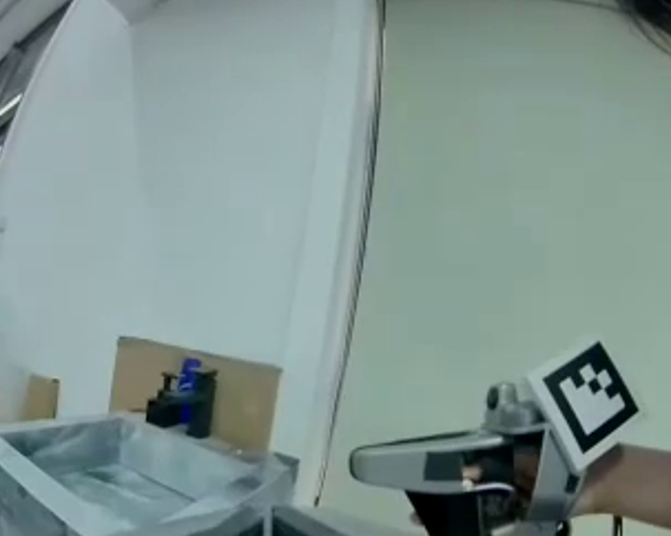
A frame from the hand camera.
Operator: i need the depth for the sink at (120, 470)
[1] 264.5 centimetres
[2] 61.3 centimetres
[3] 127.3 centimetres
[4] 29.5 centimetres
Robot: [2] 61.3 centimetres
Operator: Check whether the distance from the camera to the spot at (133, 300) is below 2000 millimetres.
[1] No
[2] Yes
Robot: [2] Yes
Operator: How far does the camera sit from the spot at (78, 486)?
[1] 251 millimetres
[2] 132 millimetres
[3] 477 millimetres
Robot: [3] 477 millimetres
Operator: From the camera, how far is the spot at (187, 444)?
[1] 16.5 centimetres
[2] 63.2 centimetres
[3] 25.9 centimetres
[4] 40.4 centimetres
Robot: [2] 63.2 centimetres
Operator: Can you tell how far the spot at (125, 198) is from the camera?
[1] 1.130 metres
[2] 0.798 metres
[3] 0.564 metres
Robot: [1] 1.130 metres
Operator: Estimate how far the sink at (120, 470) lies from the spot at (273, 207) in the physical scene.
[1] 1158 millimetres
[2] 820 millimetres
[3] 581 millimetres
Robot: [2] 820 millimetres
